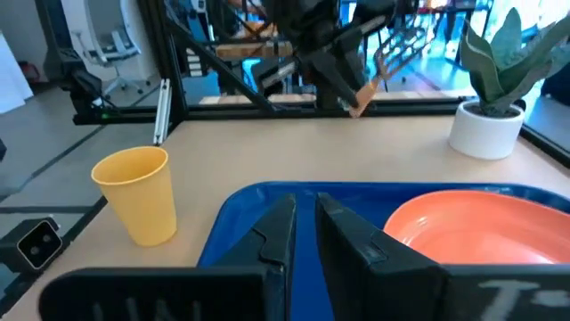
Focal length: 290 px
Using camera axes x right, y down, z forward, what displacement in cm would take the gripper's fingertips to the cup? (-16.4, 1.1, 19.4)
